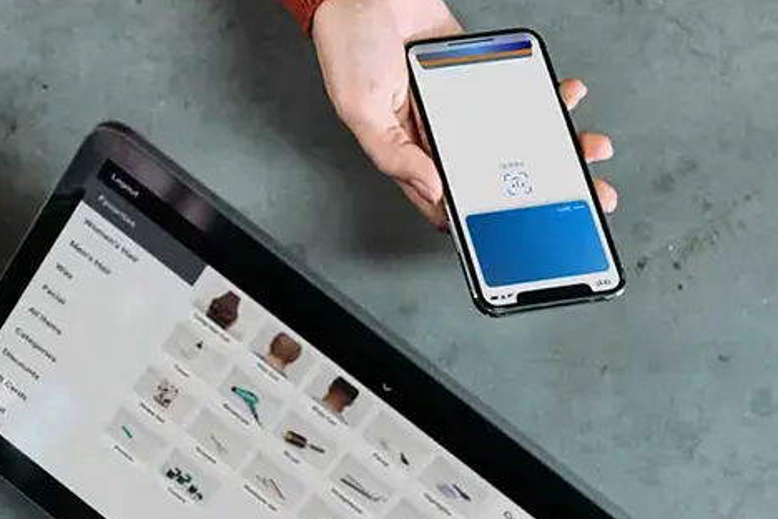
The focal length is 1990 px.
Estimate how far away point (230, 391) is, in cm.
92.2
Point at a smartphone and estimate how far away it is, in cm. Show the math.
Position in the image: (512, 172)
Opposite edges: (459, 39), (562, 301)
Span in pixels = √((562 - 459)² + (301 - 39)²) = 282 px
Actual span ≈ 13.9 cm
Distance from the camera = focal length × actual span / span in pixels = 1990 × 13.9 / 282 = 98.1 cm
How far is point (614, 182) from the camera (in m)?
1.02
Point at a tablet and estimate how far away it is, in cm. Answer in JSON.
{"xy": [305, 484], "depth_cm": 92.8}
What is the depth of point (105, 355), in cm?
93.0
